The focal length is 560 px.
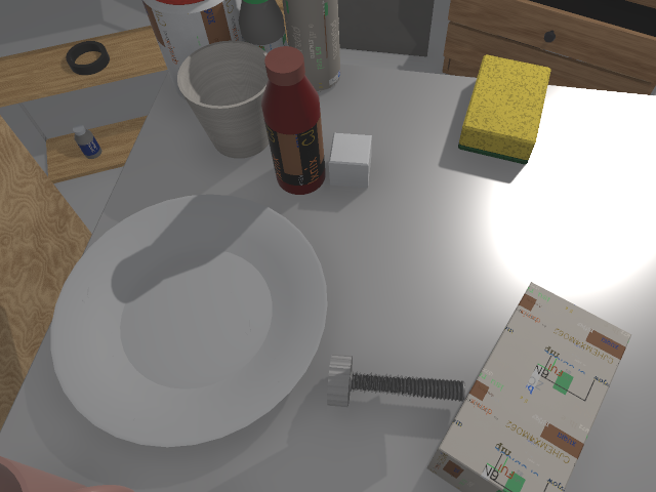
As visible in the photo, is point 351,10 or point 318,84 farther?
point 351,10

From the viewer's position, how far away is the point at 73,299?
475 mm

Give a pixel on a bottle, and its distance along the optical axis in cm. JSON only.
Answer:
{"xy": [293, 122], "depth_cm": 45.8}

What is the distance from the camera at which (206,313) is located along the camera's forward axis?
0.480 metres

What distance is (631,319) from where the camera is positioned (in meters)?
0.461

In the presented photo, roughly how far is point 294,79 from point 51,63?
4.104 feet

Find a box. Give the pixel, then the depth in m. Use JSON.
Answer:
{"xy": [532, 400], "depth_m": 0.360}

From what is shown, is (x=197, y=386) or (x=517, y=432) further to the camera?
(x=197, y=386)

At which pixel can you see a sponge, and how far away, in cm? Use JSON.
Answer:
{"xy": [505, 110], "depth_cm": 54.3}

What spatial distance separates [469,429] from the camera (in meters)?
0.353

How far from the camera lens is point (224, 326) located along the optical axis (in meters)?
0.472

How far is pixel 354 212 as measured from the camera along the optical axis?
0.530m

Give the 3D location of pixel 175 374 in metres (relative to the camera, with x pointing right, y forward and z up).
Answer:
(-0.121, 0.453, -0.102)

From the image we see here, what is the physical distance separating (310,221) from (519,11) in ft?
3.739

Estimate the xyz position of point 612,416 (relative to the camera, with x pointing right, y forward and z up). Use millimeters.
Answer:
(218, 422, -131)

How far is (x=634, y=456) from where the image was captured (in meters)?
0.406

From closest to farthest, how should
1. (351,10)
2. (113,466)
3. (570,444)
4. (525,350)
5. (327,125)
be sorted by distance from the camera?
(570,444) < (525,350) < (113,466) < (327,125) < (351,10)

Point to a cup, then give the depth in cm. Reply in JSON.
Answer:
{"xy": [228, 85], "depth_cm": 56.9}

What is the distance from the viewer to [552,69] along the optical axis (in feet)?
4.850

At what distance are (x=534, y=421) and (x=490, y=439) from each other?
0.031 meters

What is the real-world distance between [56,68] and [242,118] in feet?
3.752
